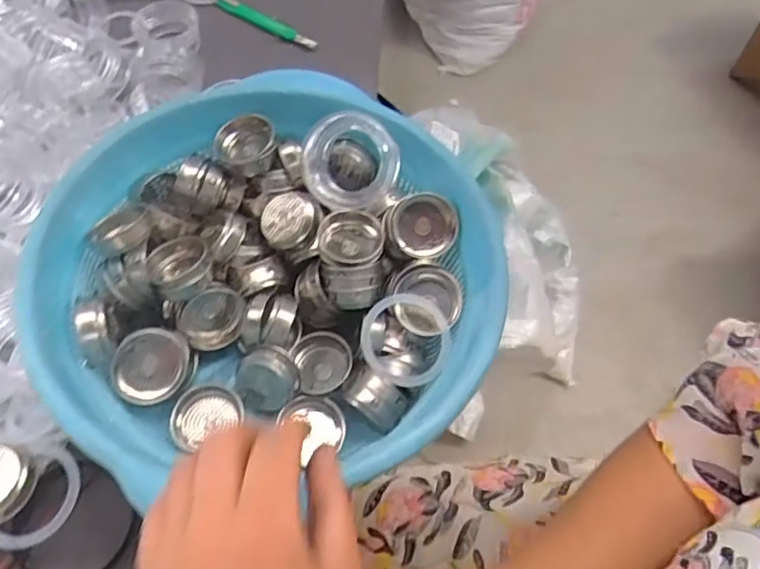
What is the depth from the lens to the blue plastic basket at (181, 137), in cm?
40.3
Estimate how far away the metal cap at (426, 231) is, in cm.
42.4
